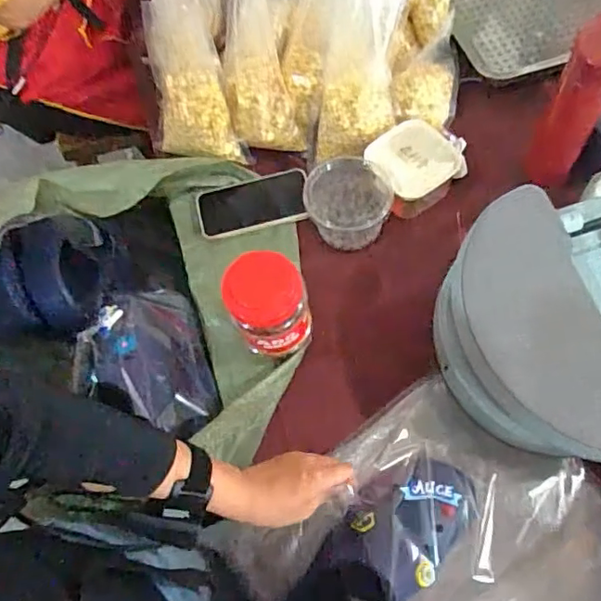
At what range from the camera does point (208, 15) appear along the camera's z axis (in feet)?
2.522

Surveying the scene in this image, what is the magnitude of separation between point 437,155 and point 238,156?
0.279 metres

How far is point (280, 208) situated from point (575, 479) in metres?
0.523

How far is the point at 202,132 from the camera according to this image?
30.98 inches

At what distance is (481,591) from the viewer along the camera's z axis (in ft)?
1.875

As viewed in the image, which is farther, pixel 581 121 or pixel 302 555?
pixel 581 121

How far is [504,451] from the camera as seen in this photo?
0.640 m

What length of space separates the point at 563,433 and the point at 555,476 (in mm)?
92

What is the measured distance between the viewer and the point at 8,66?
917mm

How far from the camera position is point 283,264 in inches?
24.64

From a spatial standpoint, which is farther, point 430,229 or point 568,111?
point 430,229

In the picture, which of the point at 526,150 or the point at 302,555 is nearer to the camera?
the point at 302,555

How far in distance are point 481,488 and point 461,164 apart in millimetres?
427

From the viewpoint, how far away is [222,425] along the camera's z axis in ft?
2.073

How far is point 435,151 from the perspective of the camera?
0.757 m

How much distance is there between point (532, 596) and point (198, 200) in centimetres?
65.8

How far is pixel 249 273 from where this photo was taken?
24.54 inches

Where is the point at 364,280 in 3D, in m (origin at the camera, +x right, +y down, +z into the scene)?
(0.091, -0.025, 0.775)

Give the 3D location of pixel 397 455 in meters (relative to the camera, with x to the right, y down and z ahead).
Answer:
(0.109, 0.173, 0.607)

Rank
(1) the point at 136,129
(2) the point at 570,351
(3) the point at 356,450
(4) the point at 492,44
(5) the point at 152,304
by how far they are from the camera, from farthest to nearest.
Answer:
(1) the point at 136,129 > (4) the point at 492,44 > (5) the point at 152,304 > (3) the point at 356,450 > (2) the point at 570,351

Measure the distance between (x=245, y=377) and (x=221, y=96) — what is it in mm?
373

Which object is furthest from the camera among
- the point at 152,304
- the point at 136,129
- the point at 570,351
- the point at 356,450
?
the point at 136,129

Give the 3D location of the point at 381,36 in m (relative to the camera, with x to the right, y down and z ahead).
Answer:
(0.110, -0.344, 0.760)
